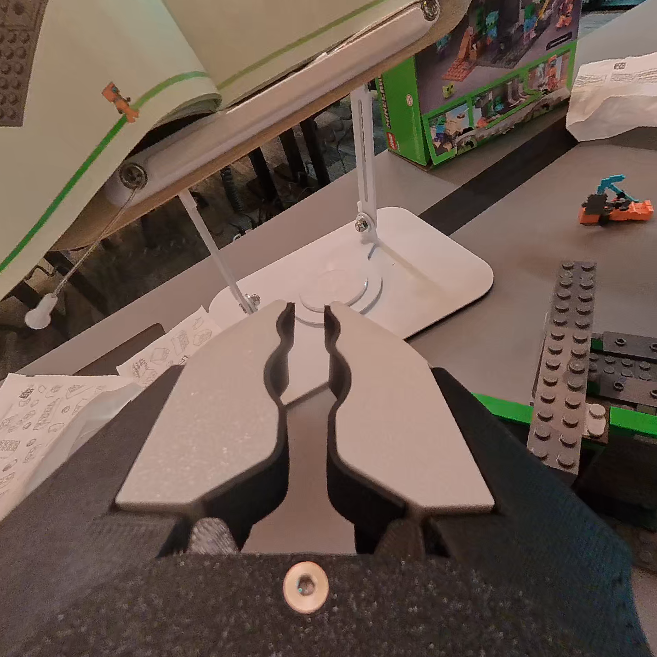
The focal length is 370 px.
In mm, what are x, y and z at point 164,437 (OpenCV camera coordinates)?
(-33, 22, 73)

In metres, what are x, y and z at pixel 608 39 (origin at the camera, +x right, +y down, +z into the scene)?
(0.396, -0.410, 0.550)

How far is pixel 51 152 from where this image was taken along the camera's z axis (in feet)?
0.469

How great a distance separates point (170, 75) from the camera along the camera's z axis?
0.142 metres

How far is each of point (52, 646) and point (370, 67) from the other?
0.847ft

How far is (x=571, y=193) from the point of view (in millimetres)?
341

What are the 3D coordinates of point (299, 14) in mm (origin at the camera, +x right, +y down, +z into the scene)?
(-15, -162, 192)

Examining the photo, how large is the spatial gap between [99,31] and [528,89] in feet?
1.446

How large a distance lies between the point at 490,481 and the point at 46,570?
0.239ft

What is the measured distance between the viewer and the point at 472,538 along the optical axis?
0.060m

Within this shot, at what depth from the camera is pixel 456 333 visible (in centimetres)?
27.6

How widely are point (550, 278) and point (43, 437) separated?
0.408m

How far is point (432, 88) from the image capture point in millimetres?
379

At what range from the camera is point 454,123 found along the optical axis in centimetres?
40.7

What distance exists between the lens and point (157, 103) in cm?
14.0

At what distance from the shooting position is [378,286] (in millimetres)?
317
